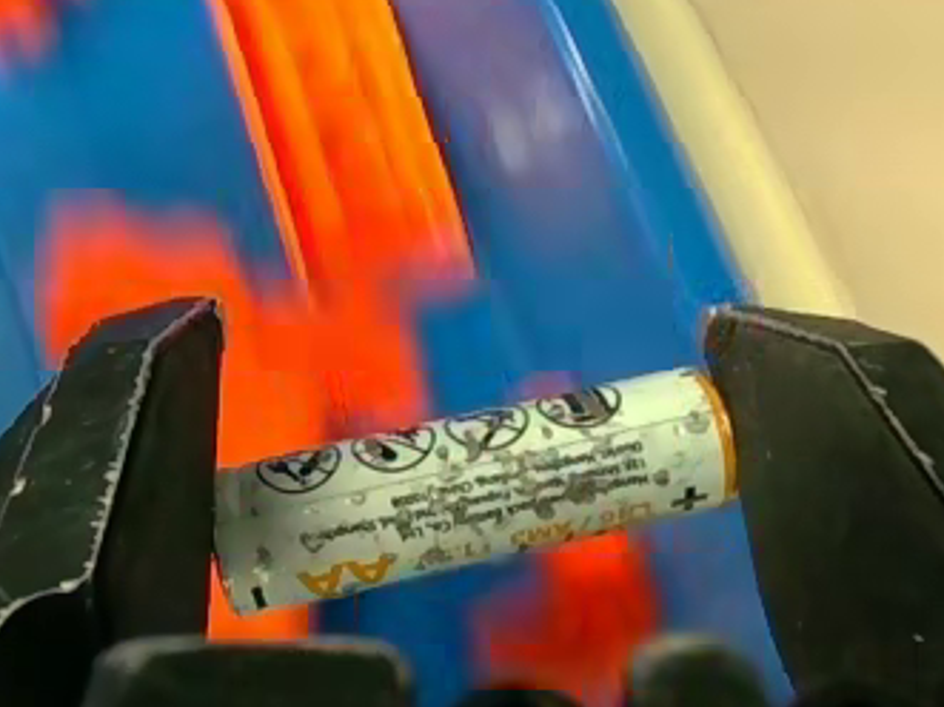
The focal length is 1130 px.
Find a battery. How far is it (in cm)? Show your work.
Pixel: (472, 480)
Endpoints: (455, 416), (490, 561)
Apparent span = √((490 − 455)² + (561 − 416)²) = 149 px
Actual span ≈ 1.3 cm
Distance = focal length × actual span ÷ apparent span = 1130 × 1.3 ÷ 149 = 9.9 cm
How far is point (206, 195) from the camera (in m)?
0.189
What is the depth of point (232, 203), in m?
0.189
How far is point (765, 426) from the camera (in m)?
0.094
